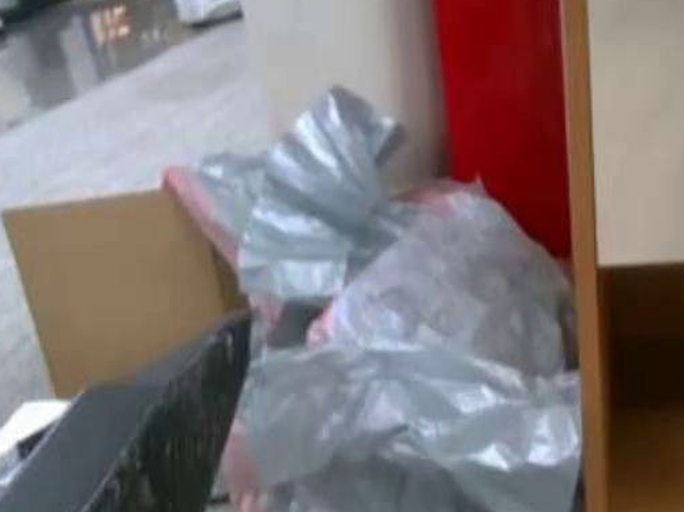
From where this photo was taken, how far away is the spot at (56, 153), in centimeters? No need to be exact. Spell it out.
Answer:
Two hundred twenty-five centimetres
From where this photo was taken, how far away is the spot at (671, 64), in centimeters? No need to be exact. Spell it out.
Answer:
Thirty-three centimetres
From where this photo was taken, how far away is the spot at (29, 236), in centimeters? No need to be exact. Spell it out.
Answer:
Ninety centimetres
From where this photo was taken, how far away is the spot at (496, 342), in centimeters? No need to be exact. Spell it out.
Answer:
Fifty-one centimetres
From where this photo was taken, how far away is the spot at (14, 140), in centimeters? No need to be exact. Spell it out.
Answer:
Two hundred forty-nine centimetres
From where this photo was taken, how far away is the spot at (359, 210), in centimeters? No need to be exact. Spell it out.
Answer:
Seventy-nine centimetres
